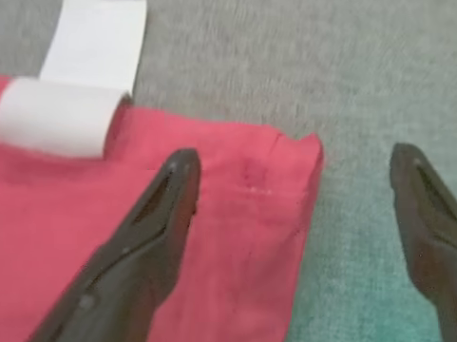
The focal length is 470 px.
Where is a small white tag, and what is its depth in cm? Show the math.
Pixel: (93, 54)
Endpoints: (55, 32), (141, 46)
Size in the image = sqrt((141 - 55)**2 + (46 - 32)**2) = 87 px
True size ~ 2.6 cm
Distance = focal length * true size / size in the image = 470 * 2.6 / 87 = 14.0 cm
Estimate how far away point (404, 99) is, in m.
0.144
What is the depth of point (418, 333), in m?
0.114
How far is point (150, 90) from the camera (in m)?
0.133
